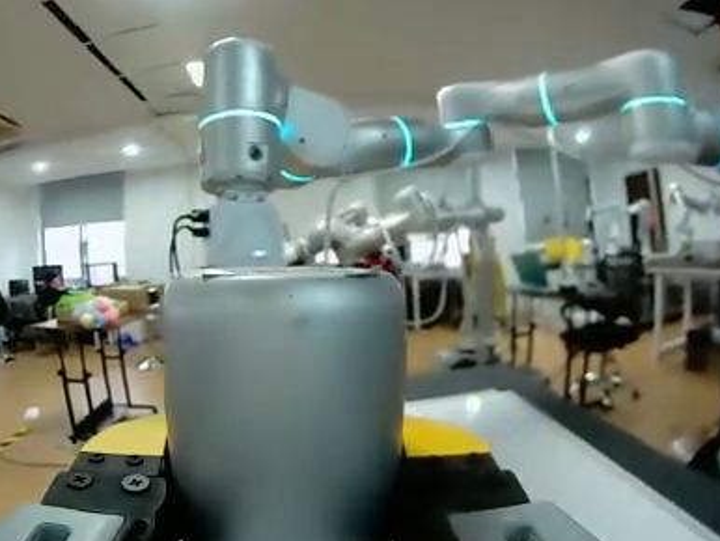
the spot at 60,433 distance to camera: 5.9 ft
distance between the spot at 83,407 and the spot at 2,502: 4.2 ft
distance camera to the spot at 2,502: 3.2 ft
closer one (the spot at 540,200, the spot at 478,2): the spot at 478,2
